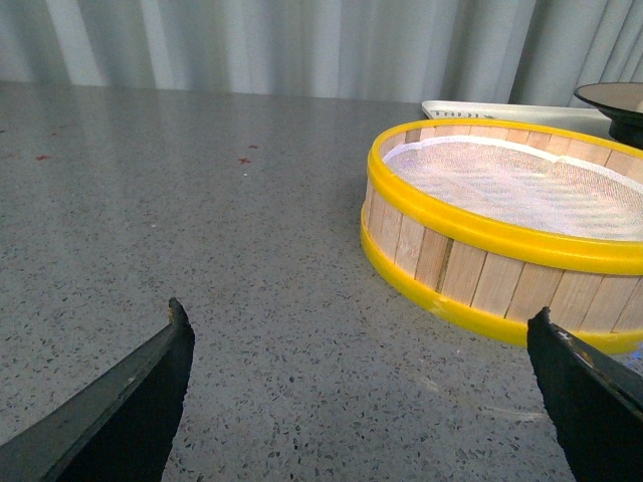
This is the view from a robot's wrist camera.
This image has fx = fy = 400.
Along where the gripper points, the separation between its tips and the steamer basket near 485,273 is 9.2 centimetres.
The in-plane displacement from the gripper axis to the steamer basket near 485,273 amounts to 7.5 centimetres right and 4.4 centimetres down.
